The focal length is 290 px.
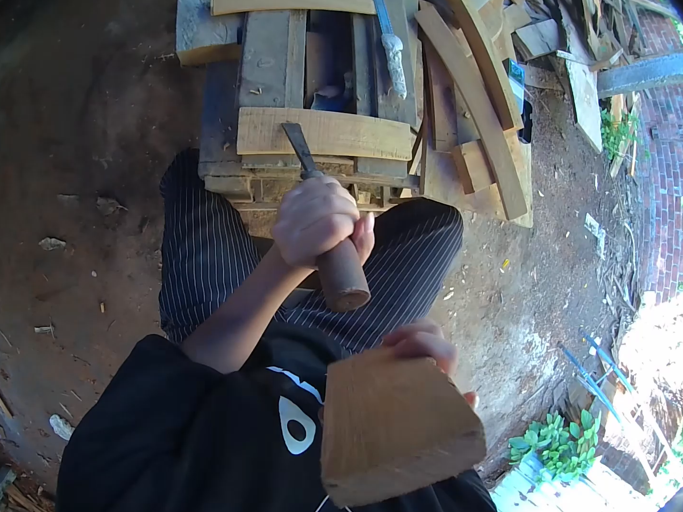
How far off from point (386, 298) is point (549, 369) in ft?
7.169

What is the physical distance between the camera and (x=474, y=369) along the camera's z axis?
4.754 feet

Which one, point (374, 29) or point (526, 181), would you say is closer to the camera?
point (374, 29)

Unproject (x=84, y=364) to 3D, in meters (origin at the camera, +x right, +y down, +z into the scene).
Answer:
(-1.121, 0.489, 0.859)

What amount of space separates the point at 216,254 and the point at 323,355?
229 millimetres

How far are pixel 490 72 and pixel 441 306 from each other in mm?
1052

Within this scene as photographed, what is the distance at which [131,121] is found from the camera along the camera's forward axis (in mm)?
821

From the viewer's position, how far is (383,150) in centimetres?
39.4

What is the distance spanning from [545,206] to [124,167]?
82.90 inches

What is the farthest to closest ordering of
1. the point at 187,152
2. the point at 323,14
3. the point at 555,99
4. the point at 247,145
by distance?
the point at 555,99 → the point at 187,152 → the point at 323,14 → the point at 247,145

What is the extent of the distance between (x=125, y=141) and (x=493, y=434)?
9.366 feet

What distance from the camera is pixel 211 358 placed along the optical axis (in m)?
0.282

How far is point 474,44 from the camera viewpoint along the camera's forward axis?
405 millimetres

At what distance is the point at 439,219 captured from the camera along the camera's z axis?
53.6 cm

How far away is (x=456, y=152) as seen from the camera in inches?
17.84

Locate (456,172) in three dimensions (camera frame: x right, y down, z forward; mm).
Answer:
(211, -149, 487)

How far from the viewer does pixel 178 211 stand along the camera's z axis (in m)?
0.430

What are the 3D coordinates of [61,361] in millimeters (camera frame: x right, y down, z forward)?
(-1289, 503, 826)

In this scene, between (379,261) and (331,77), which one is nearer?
(331,77)

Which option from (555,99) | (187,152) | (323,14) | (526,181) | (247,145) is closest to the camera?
(247,145)

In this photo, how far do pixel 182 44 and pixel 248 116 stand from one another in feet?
0.589

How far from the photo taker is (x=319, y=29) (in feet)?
1.316

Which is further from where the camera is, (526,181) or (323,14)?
(526,181)
